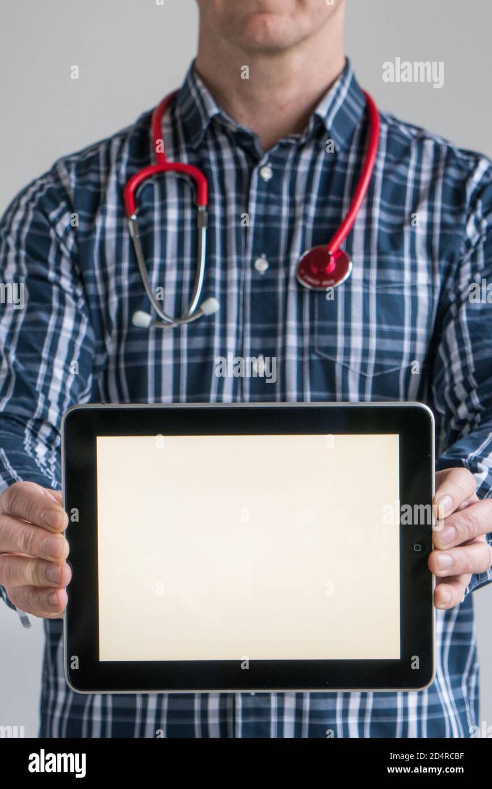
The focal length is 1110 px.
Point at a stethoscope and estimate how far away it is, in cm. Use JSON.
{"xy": [311, 261], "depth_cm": 87.9}
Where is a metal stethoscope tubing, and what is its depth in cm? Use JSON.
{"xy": [198, 286], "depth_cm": 88.1}
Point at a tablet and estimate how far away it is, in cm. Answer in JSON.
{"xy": [248, 548], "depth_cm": 70.4}
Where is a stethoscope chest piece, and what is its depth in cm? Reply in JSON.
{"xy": [323, 268], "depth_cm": 87.5}
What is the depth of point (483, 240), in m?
0.880
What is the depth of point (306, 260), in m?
0.880
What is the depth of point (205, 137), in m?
0.921
